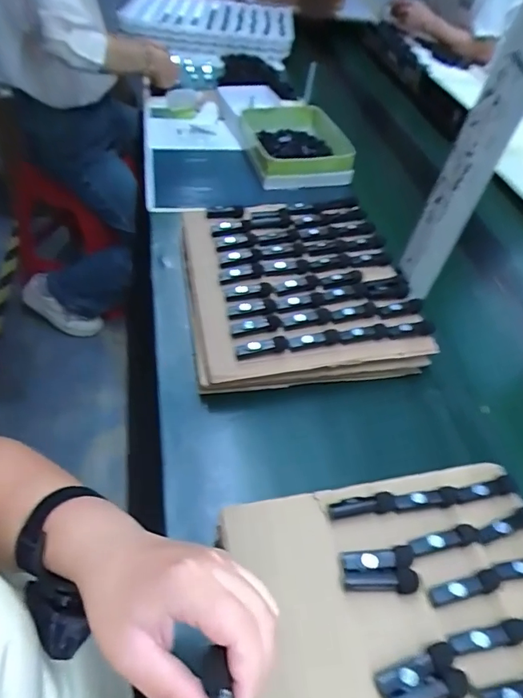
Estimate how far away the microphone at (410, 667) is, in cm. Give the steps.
Opposite edges: (377, 690), (453, 653)
Real size across the line of sight: about 6.4 cm
Size in pixels = sqrt((453 - 377)^2 + (690 - 653)^2) = 85 px
Focal length: about 460 px
Depth = focal length * real size / size in pixels = 460 * 6.4 / 85 = 34.6 cm
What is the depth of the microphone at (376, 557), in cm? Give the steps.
Opposite edges: (340, 564), (414, 555)
Real size across the line of sight: about 6.6 cm
Size in pixels = sqrt((414 - 340)^2 + (564 - 555)^2) = 75 px
Depth = focal length * real size / size in pixels = 460 * 6.6 / 75 = 40.5 cm
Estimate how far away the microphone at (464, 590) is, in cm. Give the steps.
Opposite edges: (429, 601), (499, 577)
Real size across the line of sight: about 6.4 cm
Size in pixels = sqrt((499 - 429)^2 + (601 - 577)^2) = 74 px
Depth = focal length * real size / size in pixels = 460 * 6.4 / 74 = 39.8 cm
